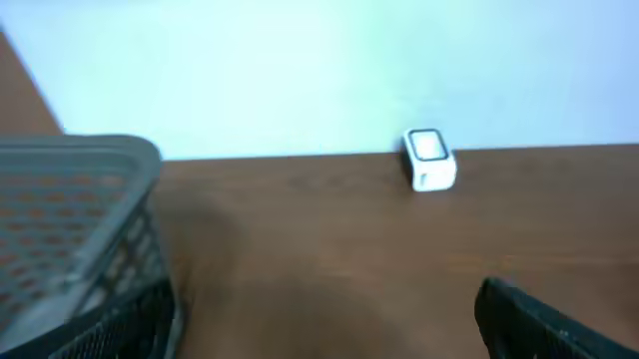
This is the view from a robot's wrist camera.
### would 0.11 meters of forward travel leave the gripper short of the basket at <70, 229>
yes

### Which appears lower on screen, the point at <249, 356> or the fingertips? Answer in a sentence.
The point at <249, 356> is lower in the picture.

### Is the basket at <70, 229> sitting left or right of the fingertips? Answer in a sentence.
Aligning the TCP with the basket at <70, 229> requires a shift to the left.

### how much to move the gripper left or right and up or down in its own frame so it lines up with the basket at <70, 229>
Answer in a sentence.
In the end effector's frame, pointing the fingers straight at the basket at <70, 229> calls for a shift of 0.286 meters to the left and 0.139 meters down.

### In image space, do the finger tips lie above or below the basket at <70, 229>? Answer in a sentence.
In the picture, the finger tips are below the basket at <70, 229>.

